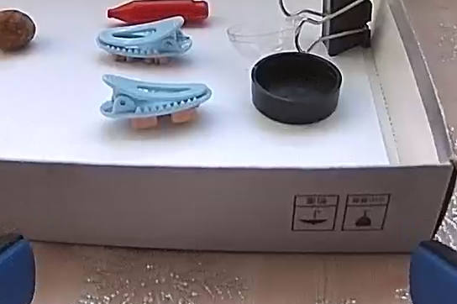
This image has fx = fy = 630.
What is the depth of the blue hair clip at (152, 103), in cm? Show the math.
True size: about 3.2 cm
Opposite edges: (109, 99), (197, 108)
Size in pixels = sqrt((197 - 109)^2 + (108 - 99)^2) = 88 px
Depth = focal length * true size / size in pixels = 630 * 3.2 / 88 = 22.9 cm
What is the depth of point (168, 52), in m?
0.257
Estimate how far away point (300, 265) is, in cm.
17.6
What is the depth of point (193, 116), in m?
0.228
